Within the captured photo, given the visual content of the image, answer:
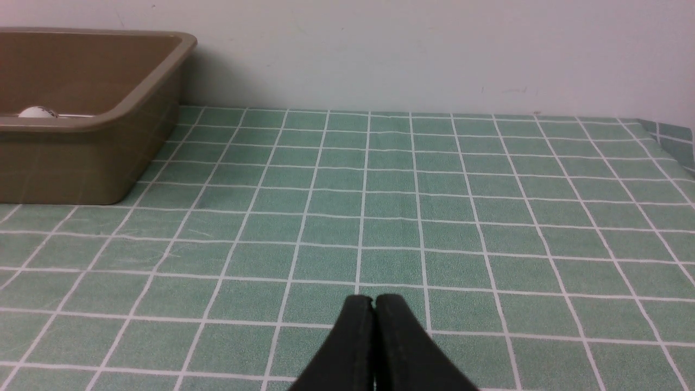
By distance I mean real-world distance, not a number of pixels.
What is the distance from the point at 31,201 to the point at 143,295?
0.536 feet

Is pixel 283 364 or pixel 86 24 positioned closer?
pixel 283 364

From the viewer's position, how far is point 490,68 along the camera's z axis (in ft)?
1.810

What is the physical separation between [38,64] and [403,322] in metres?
0.575

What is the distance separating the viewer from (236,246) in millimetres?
376

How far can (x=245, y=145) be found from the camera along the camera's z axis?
1.672ft

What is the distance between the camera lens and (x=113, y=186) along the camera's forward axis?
407 millimetres

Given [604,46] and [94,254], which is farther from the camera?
[604,46]

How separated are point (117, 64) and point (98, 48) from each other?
0.93 inches

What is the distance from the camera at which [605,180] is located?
0.466m

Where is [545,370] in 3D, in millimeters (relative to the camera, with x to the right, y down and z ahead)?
(110, 97, 291)

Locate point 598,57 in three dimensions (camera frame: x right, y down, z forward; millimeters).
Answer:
(262, -161, 540)

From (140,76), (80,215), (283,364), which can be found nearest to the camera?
(283,364)

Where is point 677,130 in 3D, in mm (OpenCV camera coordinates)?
(372, -86, 576)

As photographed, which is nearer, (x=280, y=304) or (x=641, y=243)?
(x=280, y=304)

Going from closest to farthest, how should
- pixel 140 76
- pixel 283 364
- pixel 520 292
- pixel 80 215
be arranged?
pixel 283 364 → pixel 520 292 → pixel 80 215 → pixel 140 76

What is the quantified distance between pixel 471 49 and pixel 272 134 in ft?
0.771

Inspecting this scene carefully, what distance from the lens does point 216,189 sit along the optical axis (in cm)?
44.1

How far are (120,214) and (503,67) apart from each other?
0.417 metres

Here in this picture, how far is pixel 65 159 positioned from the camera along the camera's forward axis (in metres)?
0.378

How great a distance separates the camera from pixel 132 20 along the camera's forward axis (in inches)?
21.03

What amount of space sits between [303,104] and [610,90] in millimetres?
351

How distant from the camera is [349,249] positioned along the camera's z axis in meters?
0.377
